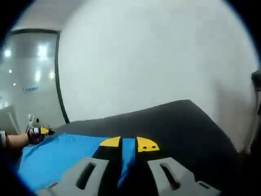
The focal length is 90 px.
**what is distance of the spot at (166, 85) to the camera
Tell me briefly.**
Around 39.9 centimetres.

**What's the 3D distance the black table at (179, 122) to the spot at (102, 60)? Tell me briefly.**
Best guess: 55.3 centimetres.

**depth from camera for the black table at (179, 122)
Tell me briefly.**
17.3 centimetres, roughly.

**Can you measure the spot at (166, 85) to the spot at (192, 44)? Tell me briefly.**
Around 27.4 centimetres, point to point.

**Can you measure the spot at (88, 111) to the spot at (80, 115)? Tell me briefly.**
Best guess: 17.8 centimetres.

**Any idea how far the spot at (114, 73) is from the spot at (151, 91)? Tell me briefly.**
About 24.4 centimetres apart.

**Find the distance between the spot at (151, 91) and the camera. Tell me briefly.**
It's roughly 43.6 centimetres from the lens.

